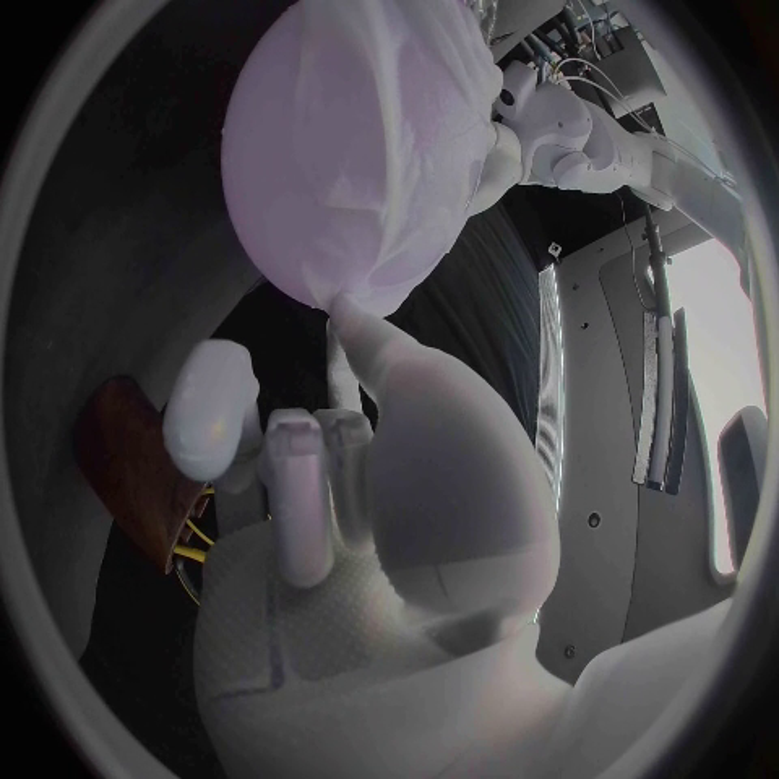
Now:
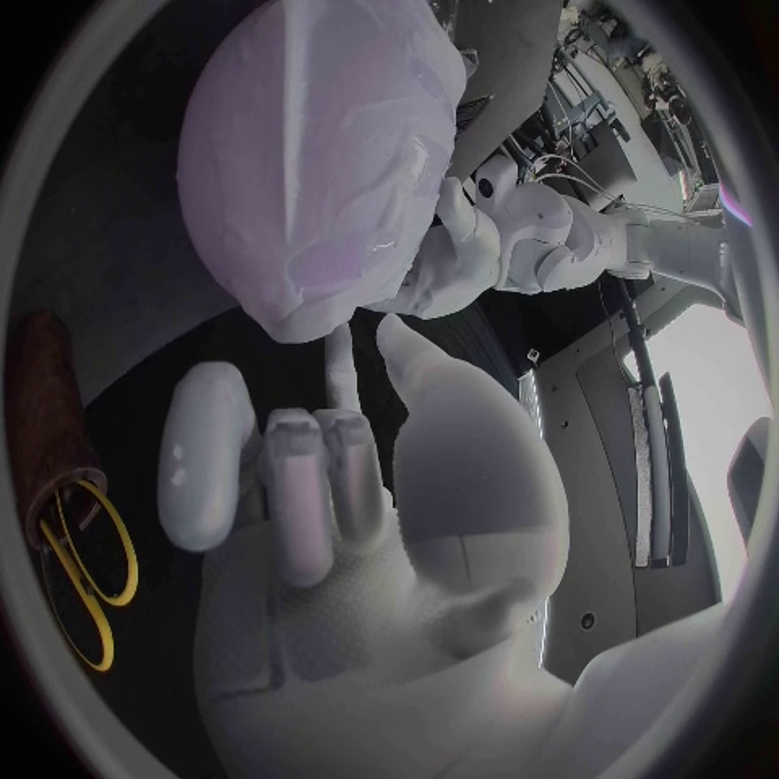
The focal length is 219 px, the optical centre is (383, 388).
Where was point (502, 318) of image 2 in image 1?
[521, 210]
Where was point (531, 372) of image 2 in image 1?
[552, 267]
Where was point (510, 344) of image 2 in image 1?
[531, 240]
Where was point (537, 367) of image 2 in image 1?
[559, 262]
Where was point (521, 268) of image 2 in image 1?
moved
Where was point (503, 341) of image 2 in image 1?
[523, 234]
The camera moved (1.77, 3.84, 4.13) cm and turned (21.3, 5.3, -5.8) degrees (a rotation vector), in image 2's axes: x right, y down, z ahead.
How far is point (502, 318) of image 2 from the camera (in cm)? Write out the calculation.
Match in image 1: (521, 210)
Lens distortion: too large to triangulate
Depth by eye: about 230.7 cm
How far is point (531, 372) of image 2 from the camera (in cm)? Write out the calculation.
Match in image 1: (552, 267)
Lens distortion: too large to triangulate
Depth by eye: about 231.4 cm
